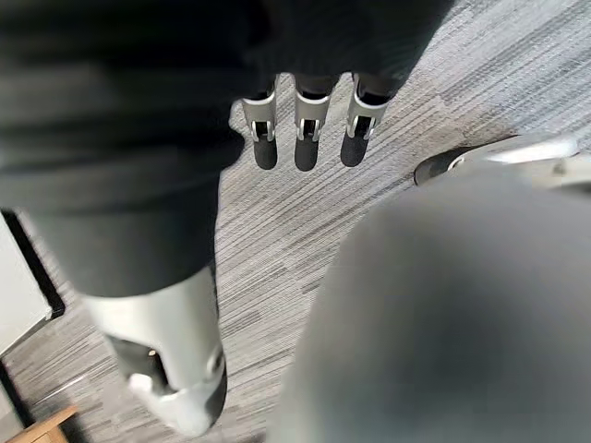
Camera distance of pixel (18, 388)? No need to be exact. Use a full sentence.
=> From the viewpoint of this photo, pixel (18, 388) is 100 centimetres away.
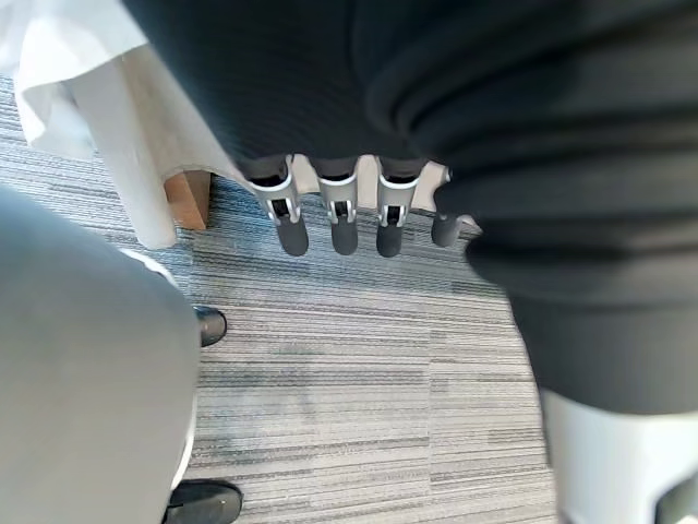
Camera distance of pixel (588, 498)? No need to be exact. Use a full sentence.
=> From the viewpoint of this photo, pixel (588, 498) is 7 centimetres away.
